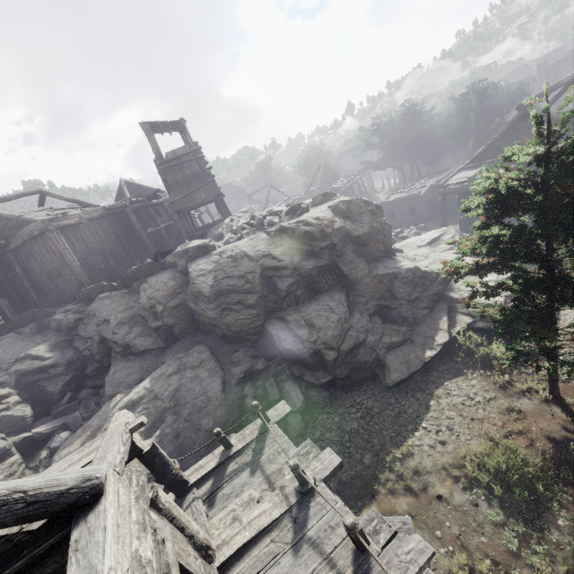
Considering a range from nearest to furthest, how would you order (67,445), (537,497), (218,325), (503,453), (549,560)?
(549,560), (537,497), (503,453), (67,445), (218,325)

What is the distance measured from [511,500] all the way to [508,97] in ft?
135

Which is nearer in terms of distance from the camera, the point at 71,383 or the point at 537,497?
the point at 537,497

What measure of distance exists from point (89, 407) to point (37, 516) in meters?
14.4

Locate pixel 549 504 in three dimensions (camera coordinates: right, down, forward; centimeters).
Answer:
(587, 486, 642)

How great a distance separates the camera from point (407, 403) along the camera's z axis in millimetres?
10102

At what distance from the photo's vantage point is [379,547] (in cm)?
456

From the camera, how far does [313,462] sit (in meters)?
6.29

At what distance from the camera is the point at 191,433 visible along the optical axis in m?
10.6

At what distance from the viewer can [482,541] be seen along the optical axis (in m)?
6.24

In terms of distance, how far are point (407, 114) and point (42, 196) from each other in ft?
145

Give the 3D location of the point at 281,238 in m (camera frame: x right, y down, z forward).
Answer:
(-0.29, -2.41, 14.15)

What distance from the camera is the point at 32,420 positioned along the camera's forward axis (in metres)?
14.5

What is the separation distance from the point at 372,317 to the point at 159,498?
10.5 meters

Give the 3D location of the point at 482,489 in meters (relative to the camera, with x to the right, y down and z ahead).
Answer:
(4.81, 4.99, 7.07)

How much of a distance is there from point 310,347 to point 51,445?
12096mm

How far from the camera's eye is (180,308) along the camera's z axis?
14391 mm

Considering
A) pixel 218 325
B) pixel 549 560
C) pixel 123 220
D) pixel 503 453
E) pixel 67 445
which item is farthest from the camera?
pixel 123 220

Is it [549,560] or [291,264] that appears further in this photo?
[291,264]

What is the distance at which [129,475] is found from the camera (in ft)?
13.3

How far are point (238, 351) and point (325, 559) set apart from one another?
30.9 ft

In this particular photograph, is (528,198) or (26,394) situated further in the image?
(26,394)

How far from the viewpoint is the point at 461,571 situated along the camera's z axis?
19.1 ft
